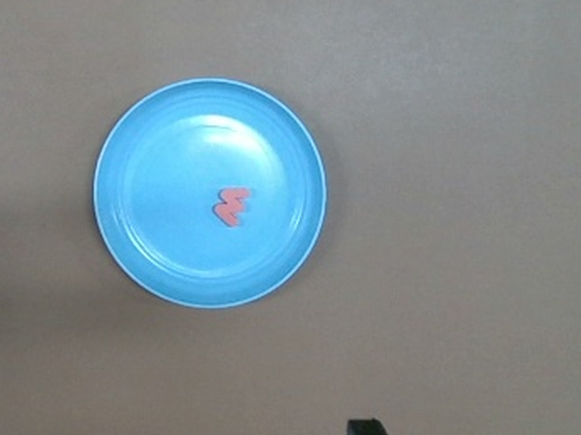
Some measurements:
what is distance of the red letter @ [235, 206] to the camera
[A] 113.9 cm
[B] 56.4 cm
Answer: B
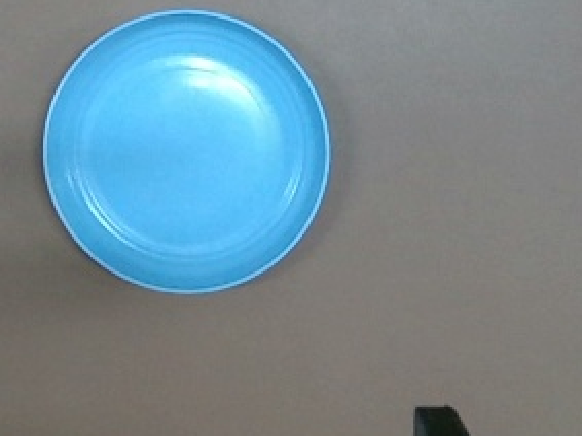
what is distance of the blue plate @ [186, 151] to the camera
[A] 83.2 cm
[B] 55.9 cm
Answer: B
